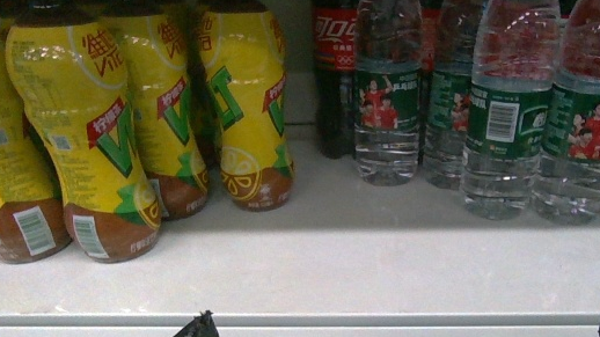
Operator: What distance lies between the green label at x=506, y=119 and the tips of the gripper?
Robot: 30.8 cm
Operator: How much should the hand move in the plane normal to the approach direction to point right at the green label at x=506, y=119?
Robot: right by 10.7 cm; down by 4.1 cm
